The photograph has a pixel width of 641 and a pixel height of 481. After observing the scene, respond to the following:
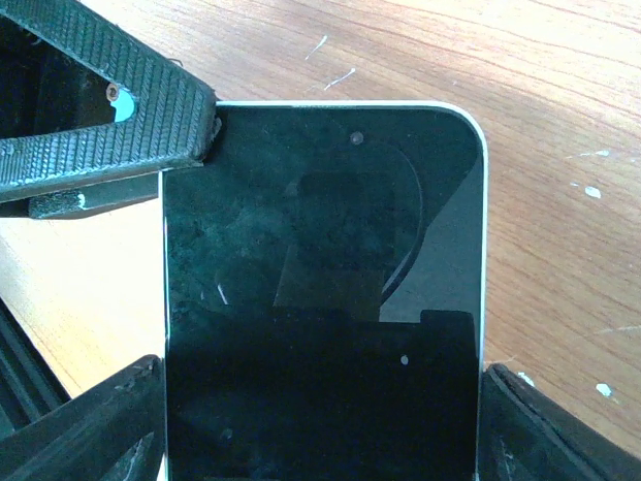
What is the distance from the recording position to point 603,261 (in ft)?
0.54

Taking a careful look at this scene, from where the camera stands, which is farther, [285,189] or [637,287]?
[637,287]

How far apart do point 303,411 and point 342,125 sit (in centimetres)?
6.3

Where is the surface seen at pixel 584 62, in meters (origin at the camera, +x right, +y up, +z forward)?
(0.122, 0.082, 0.185)

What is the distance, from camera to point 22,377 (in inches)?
10.72

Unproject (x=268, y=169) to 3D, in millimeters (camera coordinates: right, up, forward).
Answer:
(-11, 15, 88)

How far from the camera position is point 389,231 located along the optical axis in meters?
0.09

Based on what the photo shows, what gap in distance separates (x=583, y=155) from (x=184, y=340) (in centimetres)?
18.0

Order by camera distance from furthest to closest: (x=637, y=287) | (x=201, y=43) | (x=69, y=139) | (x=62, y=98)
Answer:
(x=201, y=43) > (x=637, y=287) > (x=62, y=98) > (x=69, y=139)

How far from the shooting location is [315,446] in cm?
9.0

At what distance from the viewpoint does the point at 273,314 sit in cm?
9.0

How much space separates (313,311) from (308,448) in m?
0.03

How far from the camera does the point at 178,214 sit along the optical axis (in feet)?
0.30

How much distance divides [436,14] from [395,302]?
7.67 inches

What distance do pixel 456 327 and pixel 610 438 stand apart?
0.380 feet

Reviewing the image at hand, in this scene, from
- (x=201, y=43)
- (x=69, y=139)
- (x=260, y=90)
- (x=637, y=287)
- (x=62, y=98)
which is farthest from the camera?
(x=201, y=43)

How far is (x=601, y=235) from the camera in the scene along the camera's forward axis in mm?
167

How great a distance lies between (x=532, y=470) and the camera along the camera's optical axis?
0.07 metres

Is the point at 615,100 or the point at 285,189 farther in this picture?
the point at 615,100

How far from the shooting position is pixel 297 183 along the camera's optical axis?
8.8 cm

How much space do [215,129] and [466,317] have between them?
0.07 meters

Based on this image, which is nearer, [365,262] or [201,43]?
[365,262]

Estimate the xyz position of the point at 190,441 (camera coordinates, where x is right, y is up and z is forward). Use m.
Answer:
(-0.029, -0.046, 0.091)
